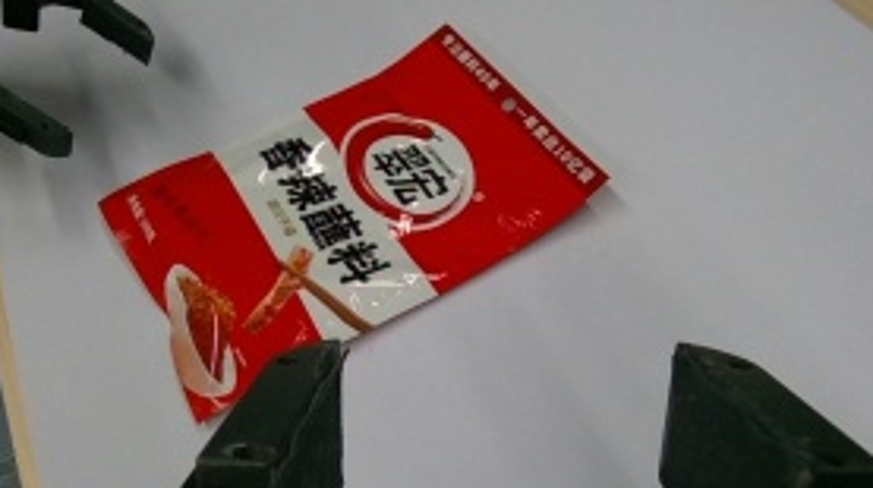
The length of the packet is what? In centimetres, please. Round it.
=> 22 centimeters
So how far away from us is the packet in this picture? In centimetres, please. Round it.
=> 34 centimeters
